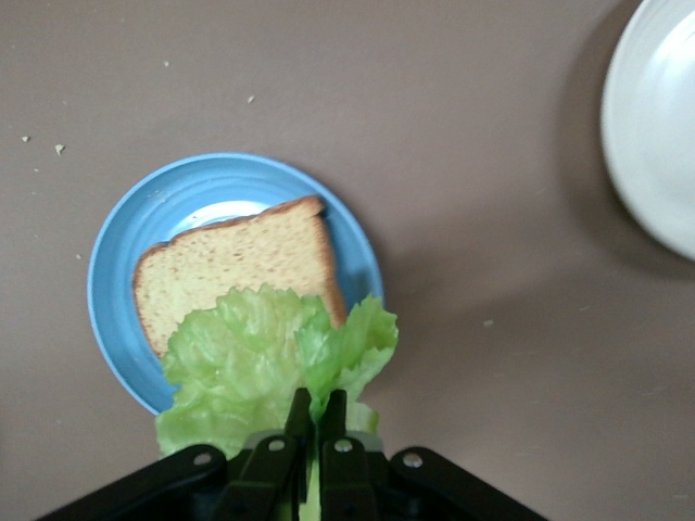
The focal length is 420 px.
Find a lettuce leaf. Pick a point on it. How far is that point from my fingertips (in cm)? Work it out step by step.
Where the fingertips would meet: pixel (322, 415), depth: about 16.4 cm
Lettuce leaf: pixel (240, 355), depth: about 17.1 cm
Forward = object depth - fingertip depth = 17.1 - 16.4 = 0.7 cm
Right of the fingertips: about -3.4 cm
Down from the fingertips: about -2.2 cm
Total distance = sqrt(forward^2 + right^2 + down^2) = sqrt(0.7^2 + (-3.4)^2 + (-2.2)^2) = 4.1 cm
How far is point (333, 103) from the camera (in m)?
0.28
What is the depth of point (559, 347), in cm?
29.9
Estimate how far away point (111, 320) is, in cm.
30.2
